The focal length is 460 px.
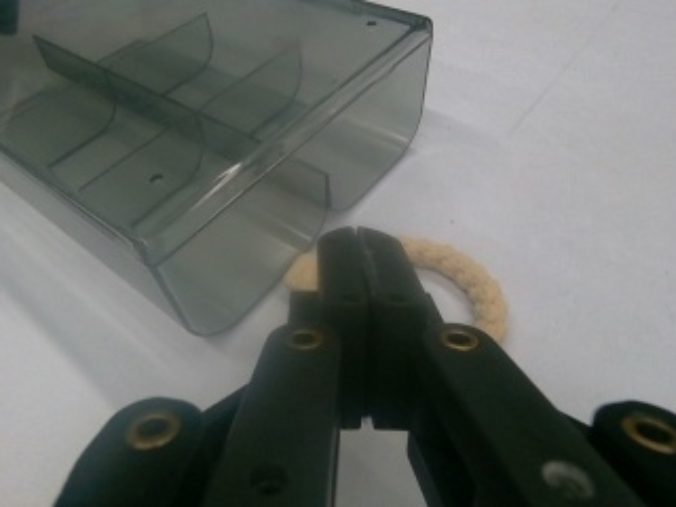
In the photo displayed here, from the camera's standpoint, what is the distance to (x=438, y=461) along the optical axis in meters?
0.065

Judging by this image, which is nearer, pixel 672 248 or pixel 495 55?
pixel 672 248

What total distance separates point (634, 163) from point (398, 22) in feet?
0.336

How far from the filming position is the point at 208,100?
0.213 meters

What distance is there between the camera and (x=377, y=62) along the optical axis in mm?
141

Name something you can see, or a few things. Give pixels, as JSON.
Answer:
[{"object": "ring", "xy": [478, 290]}]

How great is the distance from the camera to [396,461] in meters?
0.110

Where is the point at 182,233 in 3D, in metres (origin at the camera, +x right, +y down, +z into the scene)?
(-0.035, -0.005, 0.102)

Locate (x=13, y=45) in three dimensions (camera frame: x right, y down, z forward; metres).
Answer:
(-0.157, -0.101, 0.213)

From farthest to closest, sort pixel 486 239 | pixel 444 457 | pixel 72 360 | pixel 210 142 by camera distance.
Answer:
1. pixel 210 142
2. pixel 486 239
3. pixel 72 360
4. pixel 444 457

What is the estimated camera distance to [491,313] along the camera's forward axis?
12.9 cm

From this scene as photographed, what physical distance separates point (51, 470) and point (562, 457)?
0.119 metres

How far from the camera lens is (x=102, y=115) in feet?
0.681

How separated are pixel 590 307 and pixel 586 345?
0.044ft

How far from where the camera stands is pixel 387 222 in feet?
0.524

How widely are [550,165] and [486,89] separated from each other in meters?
0.055

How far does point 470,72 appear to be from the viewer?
219 mm

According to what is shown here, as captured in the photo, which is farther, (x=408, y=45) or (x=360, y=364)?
(x=408, y=45)
